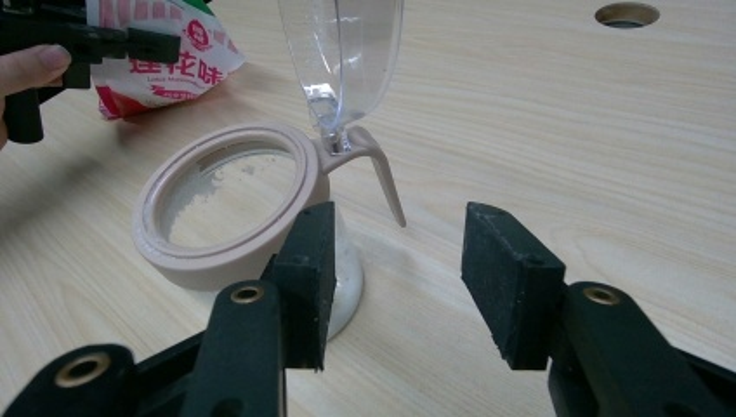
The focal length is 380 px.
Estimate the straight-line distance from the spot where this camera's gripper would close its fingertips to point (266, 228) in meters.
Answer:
0.049

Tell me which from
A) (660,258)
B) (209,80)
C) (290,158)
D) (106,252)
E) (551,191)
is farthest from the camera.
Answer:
(209,80)

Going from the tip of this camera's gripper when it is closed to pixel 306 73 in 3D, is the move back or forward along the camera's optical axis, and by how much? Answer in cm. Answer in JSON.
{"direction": "forward", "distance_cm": 3.5}

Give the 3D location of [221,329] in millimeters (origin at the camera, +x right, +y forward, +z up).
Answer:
(-23, 61, -19)

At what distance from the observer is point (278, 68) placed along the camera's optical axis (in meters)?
0.395

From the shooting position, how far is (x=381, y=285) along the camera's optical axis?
0.213 m

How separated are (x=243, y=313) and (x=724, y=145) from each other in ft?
0.968

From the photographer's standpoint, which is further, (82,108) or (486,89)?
(82,108)

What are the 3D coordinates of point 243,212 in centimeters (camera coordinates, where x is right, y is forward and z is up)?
(-5.2, 15.8, -0.1)

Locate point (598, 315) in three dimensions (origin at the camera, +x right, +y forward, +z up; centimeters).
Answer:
(3.9, 6.3, -1.8)

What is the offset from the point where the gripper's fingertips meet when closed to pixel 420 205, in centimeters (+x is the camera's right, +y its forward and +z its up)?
(2.6, 13.1, 1.1)

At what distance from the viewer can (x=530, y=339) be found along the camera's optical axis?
76 mm

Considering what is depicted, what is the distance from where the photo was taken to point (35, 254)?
28.4cm

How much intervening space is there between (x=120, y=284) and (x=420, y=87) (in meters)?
0.273

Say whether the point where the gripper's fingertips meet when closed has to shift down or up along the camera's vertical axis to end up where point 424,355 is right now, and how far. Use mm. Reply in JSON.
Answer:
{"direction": "down", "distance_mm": 63}

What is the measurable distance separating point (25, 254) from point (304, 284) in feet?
1.079

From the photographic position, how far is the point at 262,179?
0.168 meters

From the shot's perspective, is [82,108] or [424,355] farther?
[82,108]

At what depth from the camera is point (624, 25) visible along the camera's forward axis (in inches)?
13.28

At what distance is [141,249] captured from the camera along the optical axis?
0.138 meters

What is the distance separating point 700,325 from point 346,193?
0.656 ft

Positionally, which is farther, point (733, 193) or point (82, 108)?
point (82, 108)

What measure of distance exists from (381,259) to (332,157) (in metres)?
0.089

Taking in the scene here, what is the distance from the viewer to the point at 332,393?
181 millimetres

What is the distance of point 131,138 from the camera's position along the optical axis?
36.4 cm

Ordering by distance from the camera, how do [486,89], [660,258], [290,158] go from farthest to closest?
1. [486,89]
2. [660,258]
3. [290,158]

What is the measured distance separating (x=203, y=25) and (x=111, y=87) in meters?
0.100
